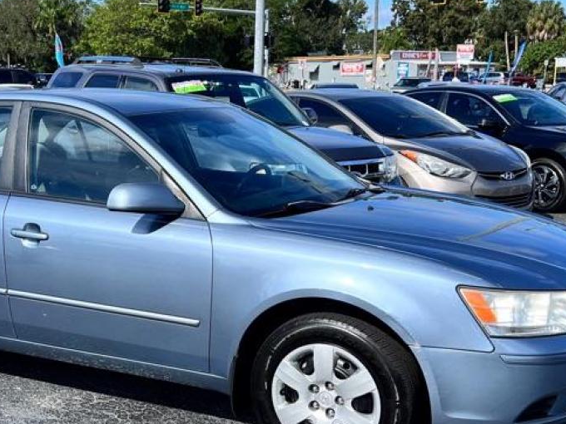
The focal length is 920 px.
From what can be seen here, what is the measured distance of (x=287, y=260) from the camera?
384 centimetres

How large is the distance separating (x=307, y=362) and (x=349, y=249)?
0.51 m

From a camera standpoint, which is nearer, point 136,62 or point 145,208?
point 145,208

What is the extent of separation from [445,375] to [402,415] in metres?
0.23

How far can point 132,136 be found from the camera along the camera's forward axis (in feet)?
14.2

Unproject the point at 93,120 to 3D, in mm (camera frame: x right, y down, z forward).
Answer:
(-920, -447, 4452)

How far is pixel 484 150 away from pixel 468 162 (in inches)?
17.0

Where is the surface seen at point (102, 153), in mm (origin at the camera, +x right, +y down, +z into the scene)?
(-867, -283, 4402)

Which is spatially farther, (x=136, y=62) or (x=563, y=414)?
(x=136, y=62)

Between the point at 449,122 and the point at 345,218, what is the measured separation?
6.84 metres

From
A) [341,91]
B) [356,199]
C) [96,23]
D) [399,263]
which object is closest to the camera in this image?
[399,263]

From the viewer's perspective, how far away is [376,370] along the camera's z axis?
3691mm

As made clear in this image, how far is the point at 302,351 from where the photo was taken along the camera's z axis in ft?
12.5

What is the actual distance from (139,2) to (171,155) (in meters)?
69.2

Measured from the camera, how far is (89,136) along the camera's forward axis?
4.46 metres

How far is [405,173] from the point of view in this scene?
31.7ft

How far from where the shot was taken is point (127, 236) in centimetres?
413

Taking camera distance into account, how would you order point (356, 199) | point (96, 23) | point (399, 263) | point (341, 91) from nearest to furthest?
point (399, 263), point (356, 199), point (341, 91), point (96, 23)

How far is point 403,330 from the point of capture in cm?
366

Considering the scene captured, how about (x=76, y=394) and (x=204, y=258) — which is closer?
(x=204, y=258)

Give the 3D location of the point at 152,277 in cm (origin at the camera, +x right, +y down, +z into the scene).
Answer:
(-58, 29, 406)

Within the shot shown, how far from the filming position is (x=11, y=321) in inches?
176

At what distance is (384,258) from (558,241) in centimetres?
104
